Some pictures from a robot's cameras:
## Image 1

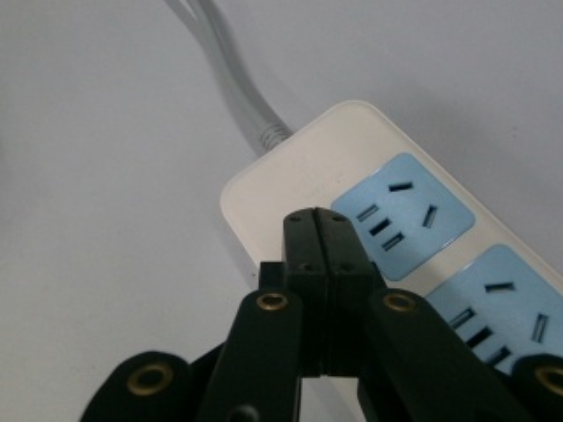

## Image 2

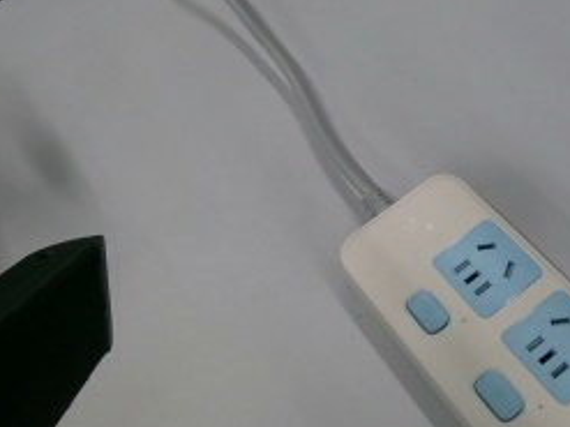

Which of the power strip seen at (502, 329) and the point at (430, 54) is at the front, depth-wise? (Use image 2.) The power strip seen at (502, 329).
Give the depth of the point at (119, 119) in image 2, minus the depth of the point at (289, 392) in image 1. 29.6 cm.
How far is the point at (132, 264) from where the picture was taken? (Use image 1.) Around 17.5 cm.
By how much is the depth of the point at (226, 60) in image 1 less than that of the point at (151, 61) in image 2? 15.2 cm.
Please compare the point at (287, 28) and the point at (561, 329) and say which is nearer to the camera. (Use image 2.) The point at (561, 329).
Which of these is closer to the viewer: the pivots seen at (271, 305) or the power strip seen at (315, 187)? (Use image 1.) The pivots.
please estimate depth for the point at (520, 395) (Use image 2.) Around 19.0 cm.
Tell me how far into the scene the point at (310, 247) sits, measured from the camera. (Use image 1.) Around 8.4 cm.
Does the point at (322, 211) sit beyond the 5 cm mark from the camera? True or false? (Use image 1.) True.
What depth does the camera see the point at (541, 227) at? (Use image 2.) Around 24.8 cm.
